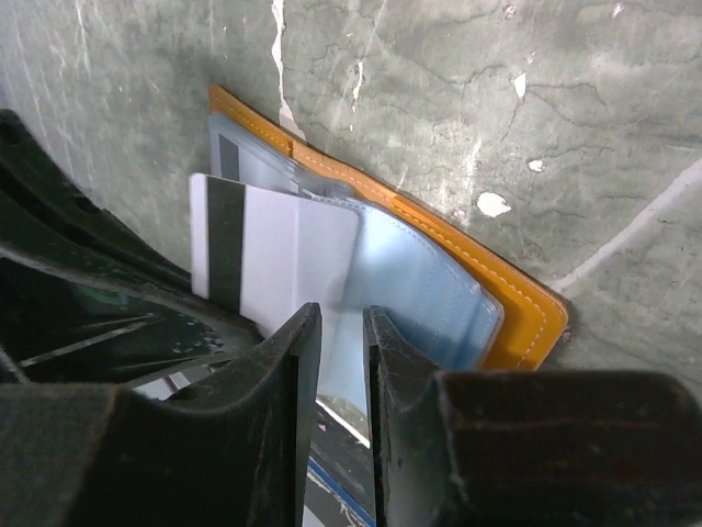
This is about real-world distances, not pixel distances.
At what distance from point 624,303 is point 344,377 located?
0.352 ft

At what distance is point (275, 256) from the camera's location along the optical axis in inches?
5.71

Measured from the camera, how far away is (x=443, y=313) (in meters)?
0.12

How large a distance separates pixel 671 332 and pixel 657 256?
0.057 feet

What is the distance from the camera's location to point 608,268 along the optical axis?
0.311ft

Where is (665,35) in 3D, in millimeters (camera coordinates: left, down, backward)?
(-52, -38, -73)

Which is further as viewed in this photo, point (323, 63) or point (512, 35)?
point (323, 63)

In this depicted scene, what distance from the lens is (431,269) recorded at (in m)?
0.12

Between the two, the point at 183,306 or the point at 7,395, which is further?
the point at 183,306

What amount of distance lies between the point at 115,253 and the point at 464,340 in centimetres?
12.3

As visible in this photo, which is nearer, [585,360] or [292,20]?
[585,360]

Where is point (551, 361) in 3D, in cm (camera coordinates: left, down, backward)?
(-5.1, 2.7, -11.5)

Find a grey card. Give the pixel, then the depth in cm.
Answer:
(286,247), 14.3 cm

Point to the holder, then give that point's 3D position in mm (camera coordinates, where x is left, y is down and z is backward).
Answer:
(516, 318), at (-41, 15, -112)

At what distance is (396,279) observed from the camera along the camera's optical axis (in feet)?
0.44

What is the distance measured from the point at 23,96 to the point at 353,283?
1.488 ft

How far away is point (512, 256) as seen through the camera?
0.362 ft

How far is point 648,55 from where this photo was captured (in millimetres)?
76

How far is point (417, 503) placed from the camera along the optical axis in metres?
0.04
